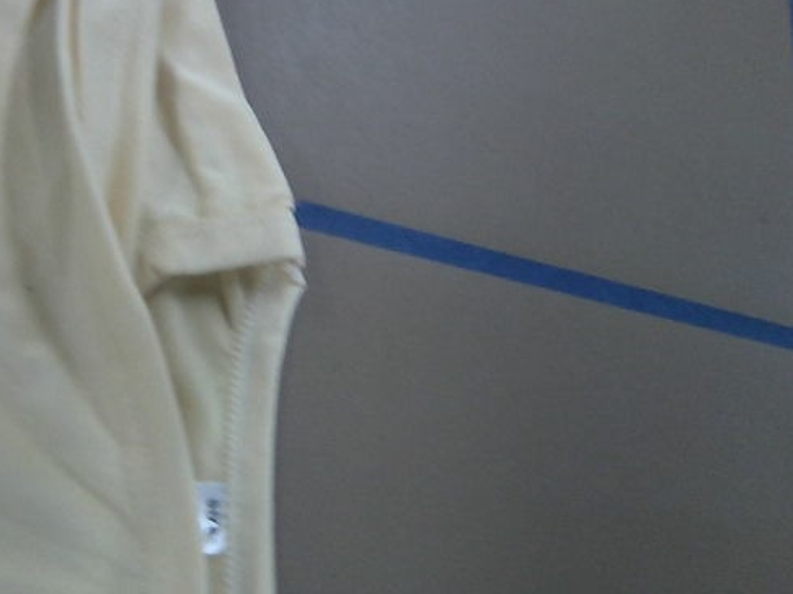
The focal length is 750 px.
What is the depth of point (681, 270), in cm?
31.7
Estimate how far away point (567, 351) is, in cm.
28.7
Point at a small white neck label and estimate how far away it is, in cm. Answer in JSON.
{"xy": [209, 492], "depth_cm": 22.5}
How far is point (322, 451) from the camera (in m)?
0.245
